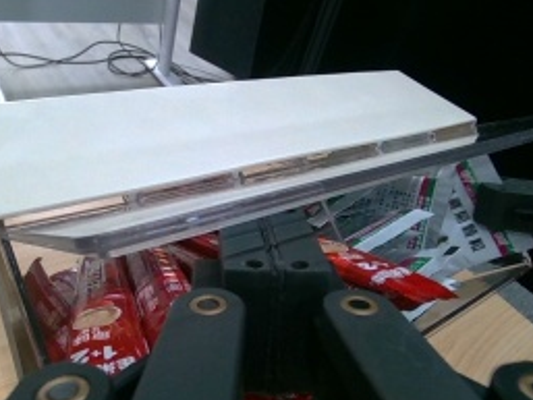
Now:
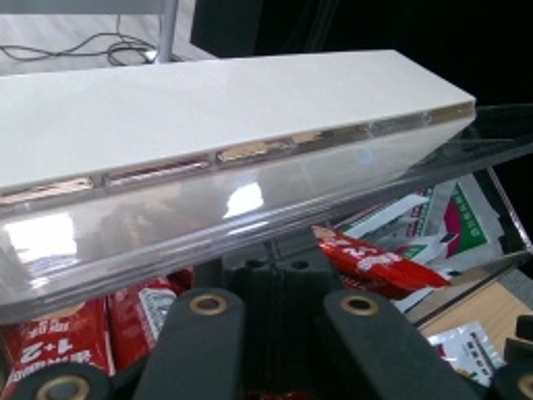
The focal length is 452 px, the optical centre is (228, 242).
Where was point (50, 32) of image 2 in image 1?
[51, 39]
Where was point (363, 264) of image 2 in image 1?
[378, 278]
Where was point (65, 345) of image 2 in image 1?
[109, 351]
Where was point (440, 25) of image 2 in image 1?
[437, 38]
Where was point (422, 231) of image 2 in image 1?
[422, 243]
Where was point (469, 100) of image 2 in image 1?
[471, 120]
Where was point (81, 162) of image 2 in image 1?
[117, 181]
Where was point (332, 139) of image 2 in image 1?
[344, 157]
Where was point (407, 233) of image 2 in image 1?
[408, 245]
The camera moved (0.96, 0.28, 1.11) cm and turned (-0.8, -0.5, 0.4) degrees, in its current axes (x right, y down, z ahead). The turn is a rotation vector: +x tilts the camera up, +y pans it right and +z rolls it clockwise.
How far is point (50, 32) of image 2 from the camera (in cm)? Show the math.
Same point in image 1: (51, 39)
Lens distortion: small
Corrected for the turn = (51, 39) rotated by (0.8, 0.5, -0.4) degrees = (53, 33)
Parallax in x = 53 - 50 = 3 px, too small to triangulate
Depth ≈ 217.8 cm
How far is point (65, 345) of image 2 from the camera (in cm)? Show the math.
Same point in image 1: (109, 351)
Lens distortion: small
Corrected for the turn = (109, 351) rotated by (0.8, 0.5, -0.4) degrees = (114, 345)
Parallax in x = 114 - 65 = 49 px
Pixels from centre = 114 - 228 = -114 px
Depth = (focal length × move right - pixels from centre × move ahead) / parallax = (452 × 0.96 - (-114) × 1.11) / 49 = (433.92 - (-126.54)) / 49 = 560.46 / 49 = 11.4 cm
